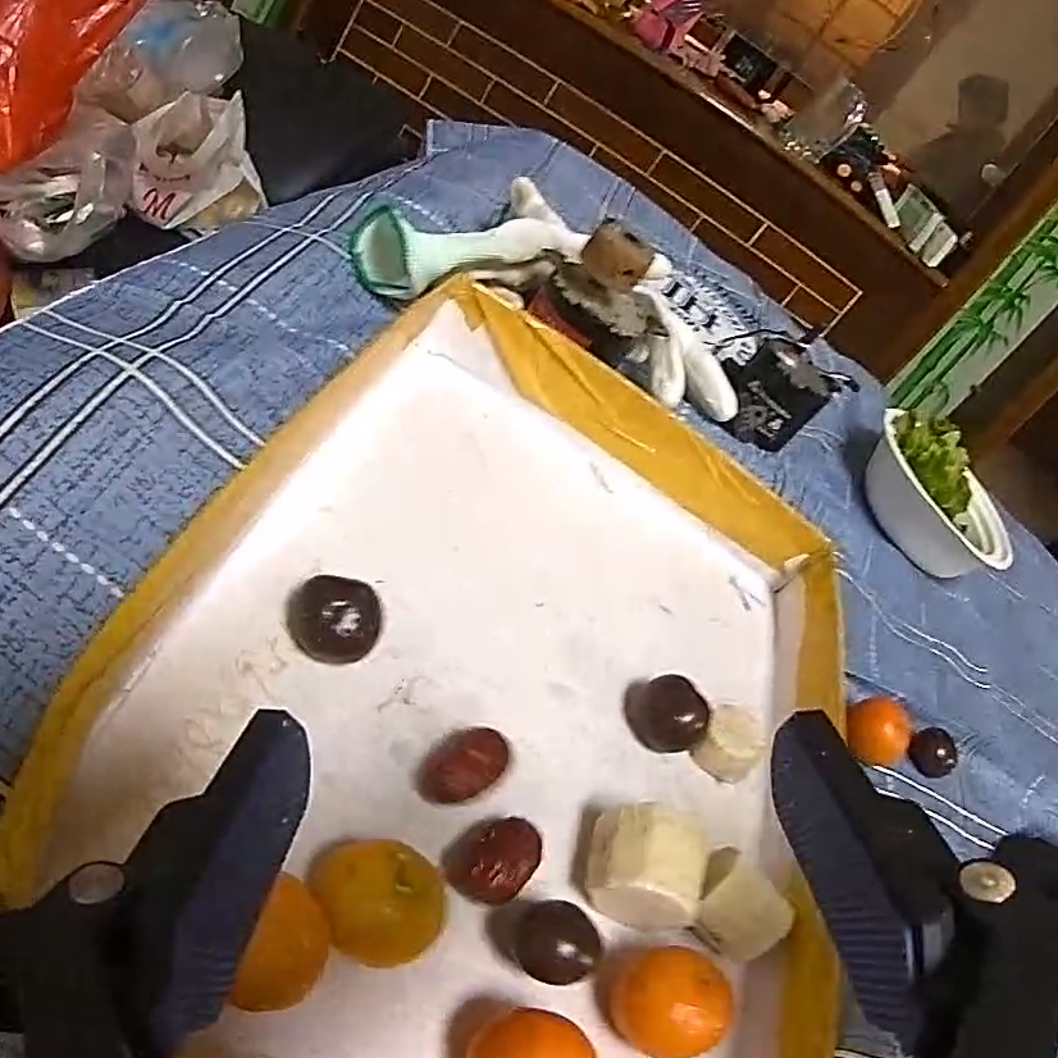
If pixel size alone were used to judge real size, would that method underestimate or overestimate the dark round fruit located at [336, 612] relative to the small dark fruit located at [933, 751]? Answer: Overestimate.
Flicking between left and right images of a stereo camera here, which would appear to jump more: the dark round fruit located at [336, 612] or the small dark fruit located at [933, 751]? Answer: The dark round fruit.
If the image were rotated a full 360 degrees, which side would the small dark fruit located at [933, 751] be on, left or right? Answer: Right.
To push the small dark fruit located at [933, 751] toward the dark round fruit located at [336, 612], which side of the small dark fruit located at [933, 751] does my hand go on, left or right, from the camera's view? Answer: Right.
